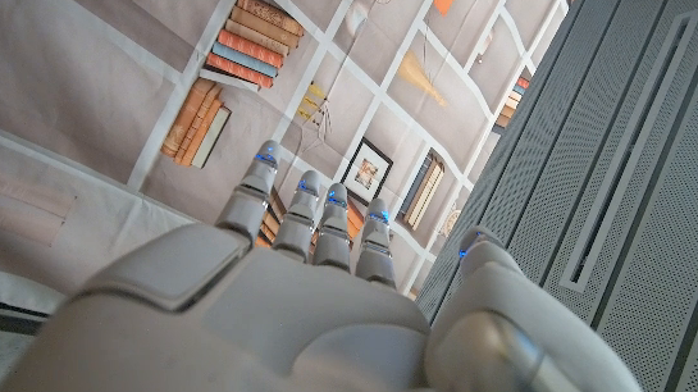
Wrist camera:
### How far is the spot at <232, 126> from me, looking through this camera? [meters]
Roughly 0.486 m from the viewpoint.

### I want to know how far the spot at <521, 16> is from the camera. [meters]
It's 0.710 m away.

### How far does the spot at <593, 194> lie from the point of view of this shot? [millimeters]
Roughly 1177 mm from the viewpoint.

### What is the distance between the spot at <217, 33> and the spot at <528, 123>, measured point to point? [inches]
Looks like 65.7 in.

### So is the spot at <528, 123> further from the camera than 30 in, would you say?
Yep.

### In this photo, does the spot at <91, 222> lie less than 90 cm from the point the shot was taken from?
Yep.

